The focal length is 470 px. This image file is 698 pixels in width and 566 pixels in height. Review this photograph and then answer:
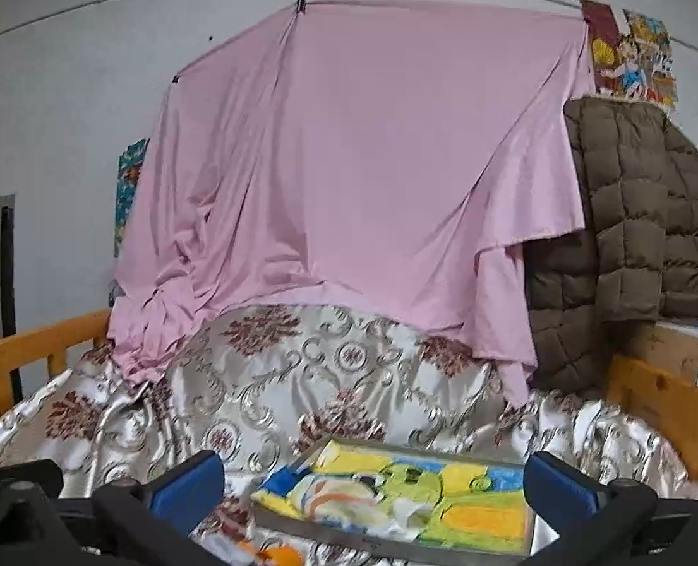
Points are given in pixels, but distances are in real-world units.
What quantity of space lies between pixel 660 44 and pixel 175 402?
184.9cm

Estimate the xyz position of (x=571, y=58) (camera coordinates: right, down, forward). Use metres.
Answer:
(0.628, -0.677, 1.145)

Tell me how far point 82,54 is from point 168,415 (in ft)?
4.539

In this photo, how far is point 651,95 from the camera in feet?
4.139

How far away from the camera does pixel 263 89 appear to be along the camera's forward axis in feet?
4.248

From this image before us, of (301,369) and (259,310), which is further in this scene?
(259,310)

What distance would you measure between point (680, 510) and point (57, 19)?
6.746ft

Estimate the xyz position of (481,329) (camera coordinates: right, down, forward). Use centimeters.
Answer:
(27.5, 9.3, 94.5)

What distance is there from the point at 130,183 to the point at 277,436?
100.8 centimetres

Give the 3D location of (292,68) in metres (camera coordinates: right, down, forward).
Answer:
(-0.172, -0.640, 1.284)

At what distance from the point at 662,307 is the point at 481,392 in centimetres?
39.2

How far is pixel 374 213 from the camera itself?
126.3 cm

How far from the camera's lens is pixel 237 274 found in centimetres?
126.7

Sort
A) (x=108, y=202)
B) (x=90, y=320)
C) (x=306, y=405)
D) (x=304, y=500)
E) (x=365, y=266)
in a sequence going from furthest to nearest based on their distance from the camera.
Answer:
(x=108, y=202)
(x=365, y=266)
(x=90, y=320)
(x=306, y=405)
(x=304, y=500)

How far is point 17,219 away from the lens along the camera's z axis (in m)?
1.384

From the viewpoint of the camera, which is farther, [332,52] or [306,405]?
[332,52]

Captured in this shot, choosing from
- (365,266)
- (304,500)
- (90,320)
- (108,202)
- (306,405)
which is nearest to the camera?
(304,500)

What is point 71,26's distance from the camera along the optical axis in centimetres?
133.5

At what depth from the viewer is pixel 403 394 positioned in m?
0.803

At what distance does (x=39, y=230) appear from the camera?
4.553 ft

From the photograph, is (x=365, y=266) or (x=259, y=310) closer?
(x=259, y=310)

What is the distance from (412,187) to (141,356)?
0.812 m

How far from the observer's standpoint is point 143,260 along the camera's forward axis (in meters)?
1.268
